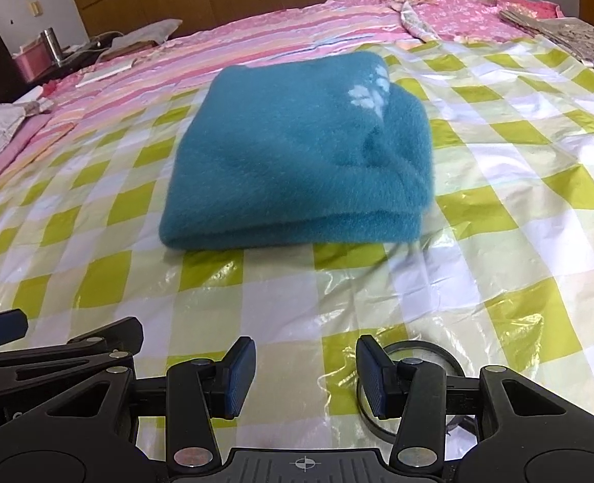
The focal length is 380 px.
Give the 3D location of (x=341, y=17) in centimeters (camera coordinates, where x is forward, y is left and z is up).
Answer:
(84.4, -10.7, 56.6)

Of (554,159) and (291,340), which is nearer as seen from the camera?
(291,340)

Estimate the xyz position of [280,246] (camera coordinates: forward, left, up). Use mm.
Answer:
(302, 13, -4)

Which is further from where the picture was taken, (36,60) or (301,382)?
(36,60)

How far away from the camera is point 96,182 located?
1.516ft

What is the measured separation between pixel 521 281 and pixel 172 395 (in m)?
0.232

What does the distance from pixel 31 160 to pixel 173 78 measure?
368 millimetres

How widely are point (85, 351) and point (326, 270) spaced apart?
0.187m

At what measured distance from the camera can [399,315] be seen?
0.771ft

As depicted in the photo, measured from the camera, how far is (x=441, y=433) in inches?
2.41

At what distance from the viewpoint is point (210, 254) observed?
31.0 centimetres

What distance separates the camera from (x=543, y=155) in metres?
0.317

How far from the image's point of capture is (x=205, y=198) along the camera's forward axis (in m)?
0.289

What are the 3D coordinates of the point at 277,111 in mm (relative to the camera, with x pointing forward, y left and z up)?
(323, 18, 114)

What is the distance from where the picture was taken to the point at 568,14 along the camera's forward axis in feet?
5.080

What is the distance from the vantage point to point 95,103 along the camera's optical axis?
834 mm

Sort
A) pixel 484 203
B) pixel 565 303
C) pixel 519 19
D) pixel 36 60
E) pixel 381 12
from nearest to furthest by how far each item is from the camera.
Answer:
pixel 565 303 < pixel 484 203 < pixel 519 19 < pixel 381 12 < pixel 36 60

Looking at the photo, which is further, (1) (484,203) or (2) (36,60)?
(2) (36,60)

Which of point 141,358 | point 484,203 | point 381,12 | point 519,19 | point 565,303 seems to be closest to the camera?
point 565,303

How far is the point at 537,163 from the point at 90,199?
50.2 cm

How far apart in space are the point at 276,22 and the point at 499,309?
105.9 cm

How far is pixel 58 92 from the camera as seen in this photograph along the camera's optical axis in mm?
1081

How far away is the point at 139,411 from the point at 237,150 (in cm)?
24.4
